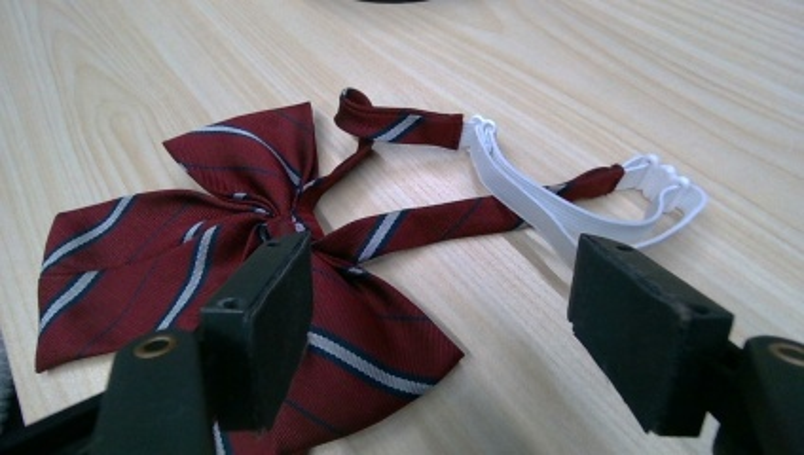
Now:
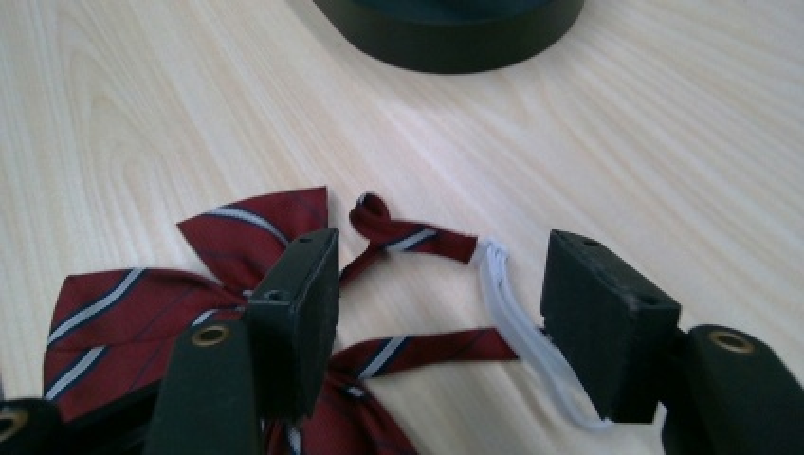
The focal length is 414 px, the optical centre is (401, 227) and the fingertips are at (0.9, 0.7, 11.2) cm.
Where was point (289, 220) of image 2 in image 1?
[275, 133]
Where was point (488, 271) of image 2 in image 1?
[478, 144]
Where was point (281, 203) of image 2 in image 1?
[266, 119]
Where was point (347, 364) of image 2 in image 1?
[344, 248]
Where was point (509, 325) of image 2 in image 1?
[506, 188]
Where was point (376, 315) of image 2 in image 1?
[368, 206]
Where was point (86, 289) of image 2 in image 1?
[77, 221]
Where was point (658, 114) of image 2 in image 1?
[630, 5]
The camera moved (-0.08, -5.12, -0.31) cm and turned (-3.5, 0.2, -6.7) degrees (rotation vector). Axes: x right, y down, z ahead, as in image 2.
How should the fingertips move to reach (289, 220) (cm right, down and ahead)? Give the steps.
Match in image 1: (275, 133)
Lens distortion: small
Corrected for the turn = (275, 133) rotated by (3.5, -0.2, 6.7) degrees = (285, 91)
Parallax in y = 91 - 220 = -129 px
Pixels from centre = 91 - 227 = -136 px
Depth = (focal length * move down - pixels from centre * move ahead) / parallax = (414 * (-5.12) - (-136) * (-0.31)) / (-129) = (-2119.68 - 42.16) / (-129) = -2161.84 / (-129) = 16.8 cm
Right of the camera = (x - centre x) * depth / focal length = (289 - 401) * 16.8 / 414 = -4.5 cm
Down from the camera = (y - centre y) * depth / focal length = (220 - 227) * 16.8 / 414 = -0.3 cm
From the fingertips = (right, down, depth) - fingertips = (-4.5, -0.3, 16.8) - (0.9, 0.7, 11.2) = (-5.4, -1.0, 5.6) cm
Between the fingers? no
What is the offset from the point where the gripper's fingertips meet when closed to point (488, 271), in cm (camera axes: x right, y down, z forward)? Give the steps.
Match in image 1: (478, 144)
Lens distortion: small
Corrected for the turn = (478, 144) rotated by (3.5, -0.2, 6.7) degrees = (488, 127)
Parallax in y = 127 - 271 = -144 px
Pixels from centre = 127 - 227 = -100 px
Depth = (focal length * move down - pixels from centre * move ahead) / parallax = (414 * (-5.12) - (-100) * (-0.31)) / (-144) = (-2119.68 - 31) / (-144) = -2150.68 / (-144) = 14.9 cm
Right of the camera = (x - centre x) * depth / focal length = (488 - 401) * 14.9 / 414 = 3.1 cm
Down from the camera = (y - centre y) * depth / focal length = (271 - 227) * 14.9 / 414 = 1.6 cm
From the fingertips = (right, down, depth) - fingertips = (3.1, 1.6, 14.9) - (0.9, 0.7, 11.2) = (2.2, 0.9, 3.7) cm
Between the fingers? no
